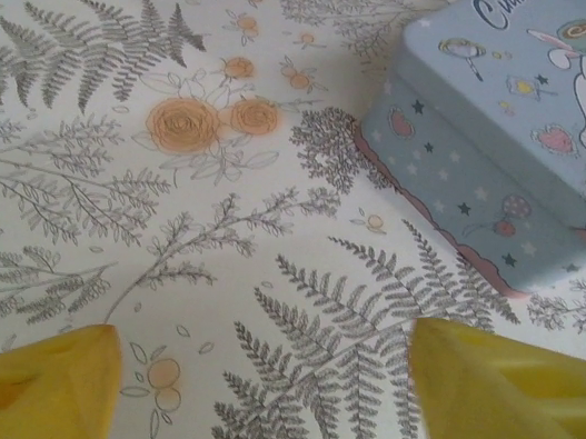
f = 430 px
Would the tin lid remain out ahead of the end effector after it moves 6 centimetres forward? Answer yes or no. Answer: yes
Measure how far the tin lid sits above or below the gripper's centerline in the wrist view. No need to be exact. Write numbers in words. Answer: four centimetres up
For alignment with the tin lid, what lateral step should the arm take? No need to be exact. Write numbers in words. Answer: eleven centimetres right
